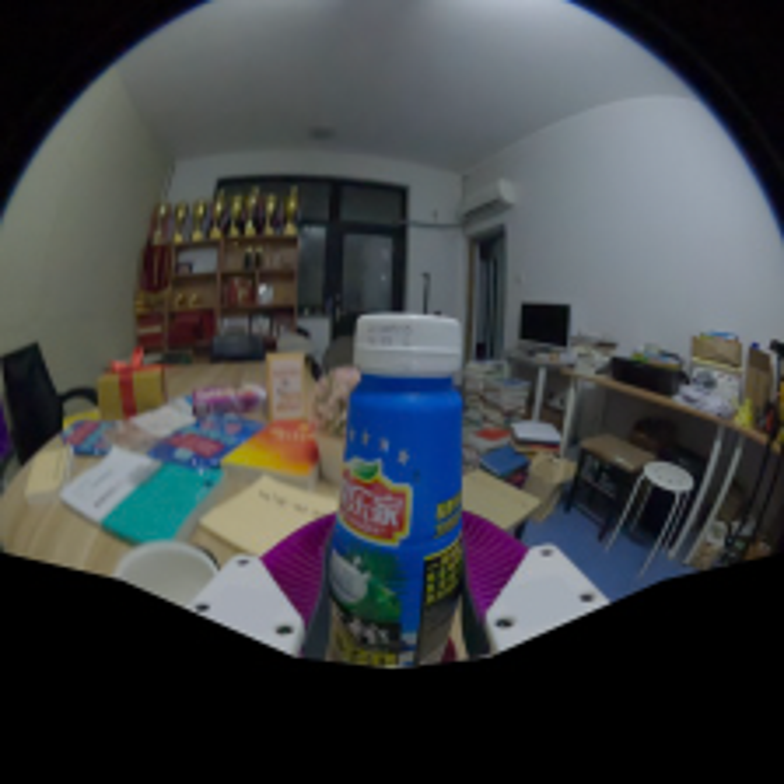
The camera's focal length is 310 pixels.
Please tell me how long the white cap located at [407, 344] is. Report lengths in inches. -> 1.3 inches
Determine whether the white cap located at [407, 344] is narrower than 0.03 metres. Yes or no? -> yes
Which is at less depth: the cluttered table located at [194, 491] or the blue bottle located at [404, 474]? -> the blue bottle
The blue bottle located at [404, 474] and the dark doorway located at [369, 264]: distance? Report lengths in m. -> 3.549 metres
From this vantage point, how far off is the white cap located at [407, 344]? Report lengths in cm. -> 8.6 centimetres
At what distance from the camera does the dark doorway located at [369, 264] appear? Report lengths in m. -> 3.302 metres
